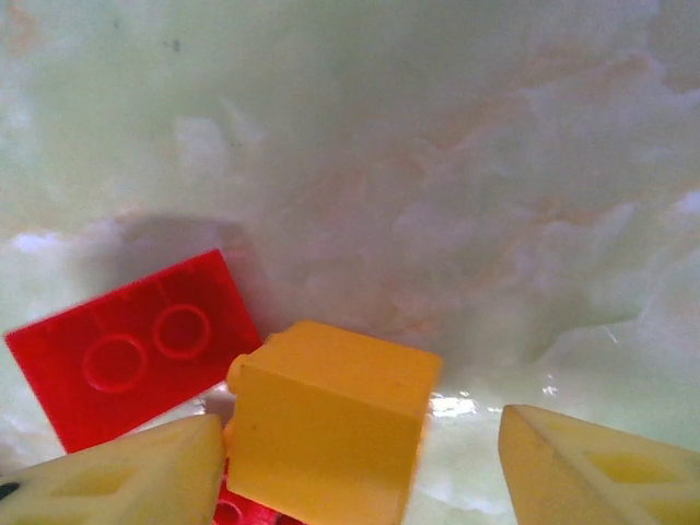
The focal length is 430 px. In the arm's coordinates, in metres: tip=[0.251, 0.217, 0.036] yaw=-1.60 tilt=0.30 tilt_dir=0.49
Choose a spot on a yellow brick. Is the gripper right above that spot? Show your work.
Yellow brick: pixel (329, 427)
Going straight down, the gripper lands at: (361, 430)
Offset right in the image ≈ -0.005 m
Offset up in the image ≈ 0.006 m
Image right, in the arm's axes = (cos(yaw), sin(yaw)) = (cos(-1.60), sin(-1.60)) = (-0.029, -1.000)
Image up, in the arm's axes = (-sin(yaw), cos(yaw)) = (1.000, -0.029)
Move = offset right * image right + offset up * image up = -0.005 * (-0.029, -1.000) + 0.006 * (1.000, -0.029) = (0.006, 0.005) m
New position = tip + move = (0.251, 0.217) + (0.006, 0.005) = (0.257, 0.222) m
Distance to move = sqrt(0.006^2 + 0.005^2) = 0.008 m
Lined up (within 0.02 m)? 0.008 < 0.02, so yes
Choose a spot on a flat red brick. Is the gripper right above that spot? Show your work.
Flat red brick: pixel (131, 356)
Going straight down, the gripper lands at: (361, 430)
Offset right in the image ≈ -0.054 m
Offset up in the image ≈ 0.014 m
Image right, in the arm's axes = (cos(yaw), sin(yaw)) = (cos(-1.60), sin(-1.60)) = (-0.029, -1.000)
Image up, in the arm's axes = (-sin(yaw), cos(yaw)) = (1.000, -0.029)
Move = offset right * image right + offset up * image up = -0.054 * (-0.029, -1.000) + 0.014 * (1.000, -0.029) = (0.016, 0.054) m
New position = tip + move = (0.251, 0.217) + (0.016, 0.054) = (0.267, 0.271) m
Distance to move = sqrt(0.016^2 + 0.054^2) = 0.056 m
Lined up (within 0.02 m)? 0.056 >= 0.02, so no
